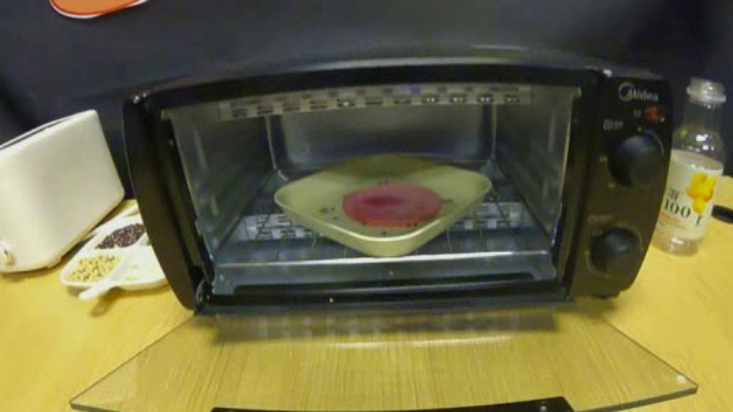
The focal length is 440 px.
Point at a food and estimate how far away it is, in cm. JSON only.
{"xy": [394, 204], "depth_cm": 35.5}
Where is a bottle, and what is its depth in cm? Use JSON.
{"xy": [699, 149], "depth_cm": 32.5}
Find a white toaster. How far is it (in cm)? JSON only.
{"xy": [43, 190], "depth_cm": 37.1}
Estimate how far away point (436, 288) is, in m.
0.306
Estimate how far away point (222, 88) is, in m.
0.218
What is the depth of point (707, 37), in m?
0.544
